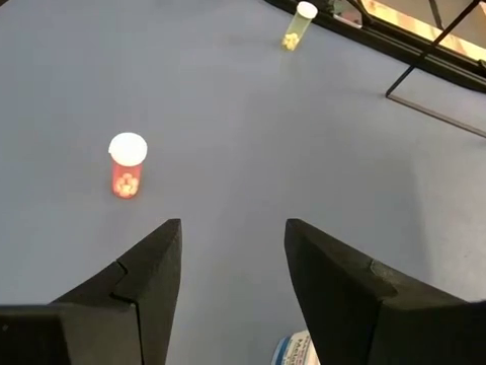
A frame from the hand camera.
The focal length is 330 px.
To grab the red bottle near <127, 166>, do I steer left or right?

left

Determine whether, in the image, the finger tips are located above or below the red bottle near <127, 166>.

below

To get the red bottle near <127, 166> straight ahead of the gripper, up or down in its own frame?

down

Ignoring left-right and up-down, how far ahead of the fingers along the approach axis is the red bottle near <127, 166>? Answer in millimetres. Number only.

137

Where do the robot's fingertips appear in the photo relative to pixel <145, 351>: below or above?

above

